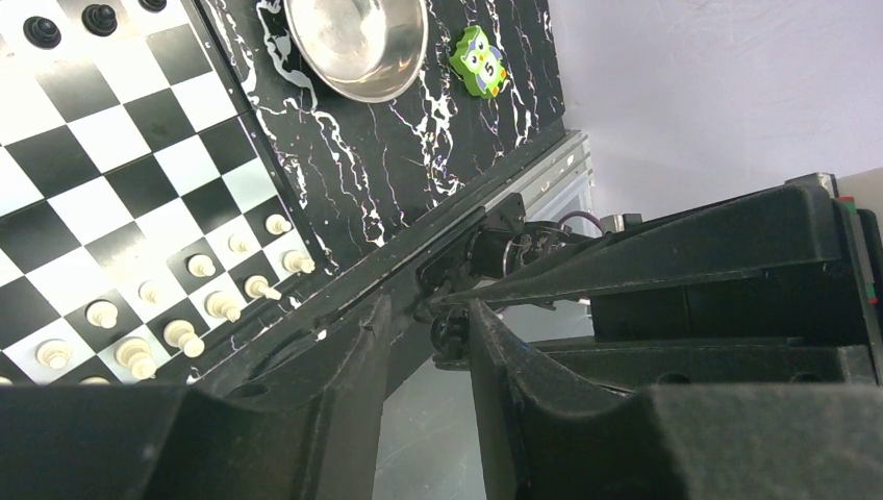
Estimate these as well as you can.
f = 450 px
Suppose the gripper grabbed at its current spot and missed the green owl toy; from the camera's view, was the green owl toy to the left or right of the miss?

right

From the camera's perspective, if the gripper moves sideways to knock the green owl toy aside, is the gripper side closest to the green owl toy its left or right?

right

